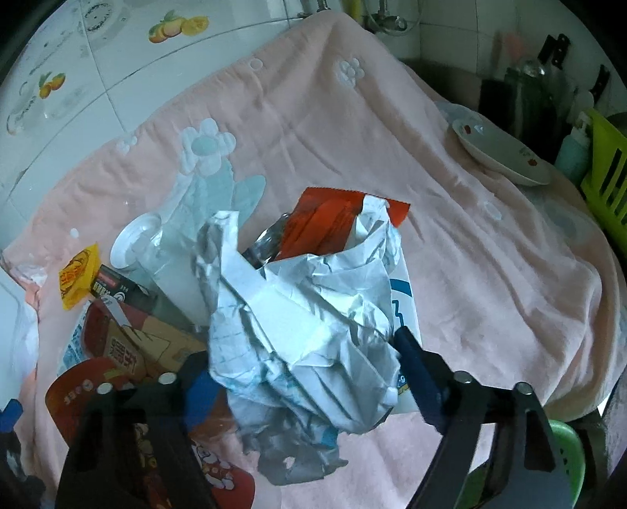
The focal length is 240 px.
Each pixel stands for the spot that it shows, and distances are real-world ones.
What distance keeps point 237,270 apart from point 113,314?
12.2cm

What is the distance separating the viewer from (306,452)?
85mm

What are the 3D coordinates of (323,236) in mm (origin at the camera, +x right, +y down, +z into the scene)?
(7, -18, 148)

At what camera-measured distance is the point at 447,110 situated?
0.311 meters

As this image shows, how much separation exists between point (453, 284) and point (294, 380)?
155 mm

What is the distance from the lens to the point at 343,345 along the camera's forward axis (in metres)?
0.091

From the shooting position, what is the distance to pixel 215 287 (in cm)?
8.8

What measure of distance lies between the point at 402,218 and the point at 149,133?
0.384 meters

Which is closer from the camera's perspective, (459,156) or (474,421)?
(474,421)

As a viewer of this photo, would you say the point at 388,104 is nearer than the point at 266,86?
Yes

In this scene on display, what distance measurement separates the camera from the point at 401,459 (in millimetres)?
108

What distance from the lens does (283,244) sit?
15.3 centimetres

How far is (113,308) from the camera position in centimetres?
13.0

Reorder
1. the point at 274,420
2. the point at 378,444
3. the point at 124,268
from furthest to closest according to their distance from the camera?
the point at 124,268
the point at 378,444
the point at 274,420

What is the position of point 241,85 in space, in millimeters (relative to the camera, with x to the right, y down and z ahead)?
(-112, -285, 289)

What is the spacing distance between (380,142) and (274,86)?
0.187 m

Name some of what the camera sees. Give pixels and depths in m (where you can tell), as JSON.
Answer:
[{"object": "white plate", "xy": [502, 153], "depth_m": 0.266}, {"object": "lime crate", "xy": [607, 176]}, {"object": "crumpled white paper wad", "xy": [306, 333], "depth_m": 0.090}, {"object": "orange-red wrapper", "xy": [337, 223], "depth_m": 0.151}]

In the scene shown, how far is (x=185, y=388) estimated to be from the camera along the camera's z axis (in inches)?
2.64
